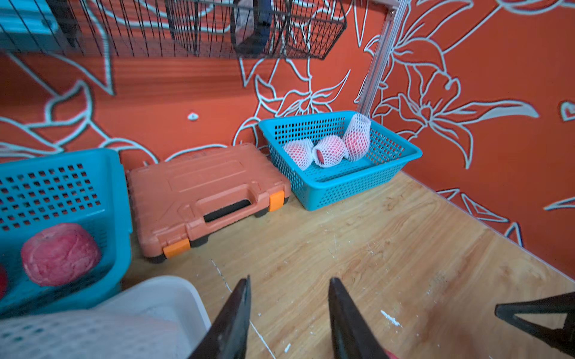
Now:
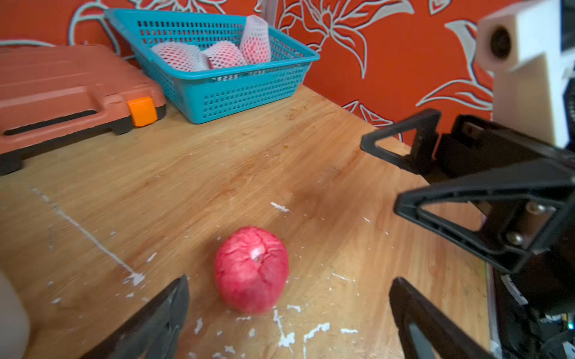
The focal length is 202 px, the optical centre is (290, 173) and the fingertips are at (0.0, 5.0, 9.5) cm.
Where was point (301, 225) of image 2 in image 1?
[414, 347]
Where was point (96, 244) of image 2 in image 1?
[250, 322]
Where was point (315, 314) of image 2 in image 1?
out of view
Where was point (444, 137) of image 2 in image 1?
out of view
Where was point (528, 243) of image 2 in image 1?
out of view
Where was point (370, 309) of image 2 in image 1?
out of view
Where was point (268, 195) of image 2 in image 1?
[376, 300]
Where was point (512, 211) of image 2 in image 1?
out of view
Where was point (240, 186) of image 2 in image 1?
[350, 285]
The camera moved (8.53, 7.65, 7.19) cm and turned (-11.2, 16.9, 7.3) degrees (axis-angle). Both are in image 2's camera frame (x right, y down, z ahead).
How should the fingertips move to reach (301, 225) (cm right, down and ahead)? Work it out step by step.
Match in image 1: (414, 347)
Lens distortion: small
With the camera's turn undone = (414, 347) rotated by (11.2, -16.9, -7.3) degrees = (347, 263)
Shift in x = 347 - 301 = 46 px
Pixels from centre = 347 - 290 = 57 px
Depth = (focal length * move right - pixels from centre * move ahead) / shift = (202 * 8.53 - 57 * 7.19) / 46 = (1723.06 - 409.83) / 46 = 1313.23 / 46 = 28.5 cm
Right of the camera ~ 1.5 cm
Down from the camera ~ 6.9 cm
From the fingertips = (right, down, depth) - fingertips = (1.5, 6.9, 28.5) - (0.0, 5.0, 9.5) = (1.5, 1.9, 19.0) cm
If I closed now, would that point be between the fingertips? no
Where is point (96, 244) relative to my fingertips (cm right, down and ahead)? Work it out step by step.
Match in image 1: (250, 322)
Lens distortion: small
With the camera's turn undone = (250, 322) rotated by (11.2, -16.9, -7.3) degrees = (209, 285)
Shift in x = 209 - 96 = 113 px
Pixels from centre = 209 - 290 = -81 px
Depth = (focal length * move right - pixels from centre * move ahead) / shift = (202 * 8.53 - (-81) * 7.19) / 113 = (1723.06 - (-582.39)) / 113 = 2305.45 / 113 = 20.4 cm
Right of the camera ~ -19.7 cm
Down from the camera ~ 6.7 cm
From the fingertips = (right, down, depth) - fingertips = (-19.7, 6.7, 20.4) - (0.0, 5.0, 9.5) = (-19.7, 1.7, 10.9) cm
If I closed now, would that point be between the fingertips? no
